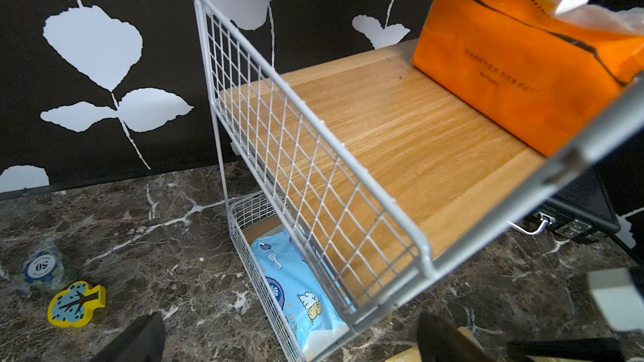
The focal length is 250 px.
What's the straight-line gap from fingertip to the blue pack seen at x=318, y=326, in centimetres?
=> Around 22 cm
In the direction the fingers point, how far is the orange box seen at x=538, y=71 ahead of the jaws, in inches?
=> Around 5 in
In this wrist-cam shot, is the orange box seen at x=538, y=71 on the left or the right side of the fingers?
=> Right
